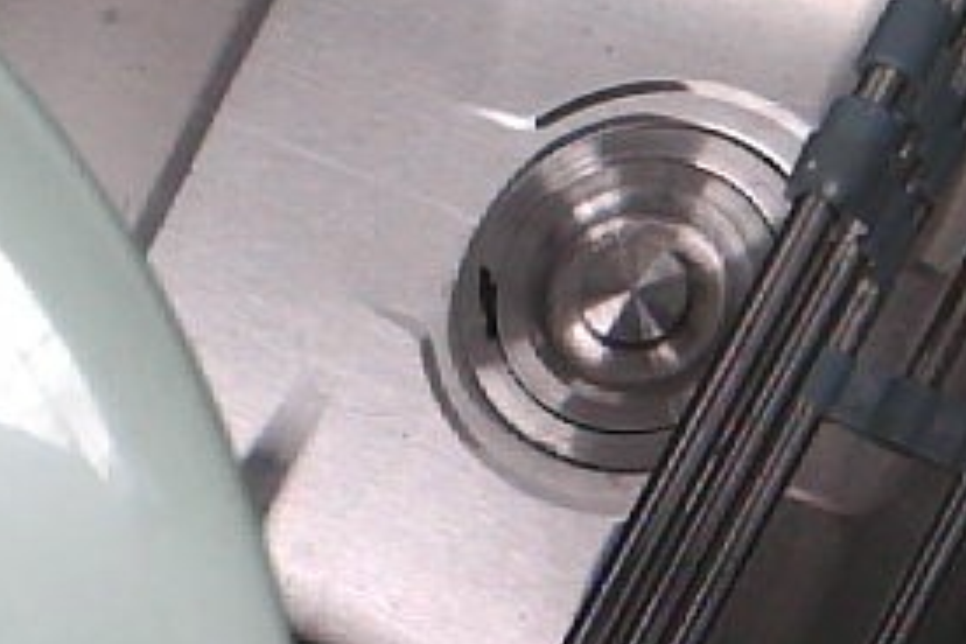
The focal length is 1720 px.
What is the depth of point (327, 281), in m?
0.552
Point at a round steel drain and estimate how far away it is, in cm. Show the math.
Position in the image: (610, 264)
Edges: (519, 438), (683, 121)
Span in the image = sqrt((683 - 519)^2 + (438 - 121)^2) = 357 px
True span: about 10.7 cm
Depth = focal length * true span / span in the image = 1720 * 10.7 / 357 = 51.6 cm
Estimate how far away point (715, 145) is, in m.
0.516
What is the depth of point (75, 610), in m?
0.140
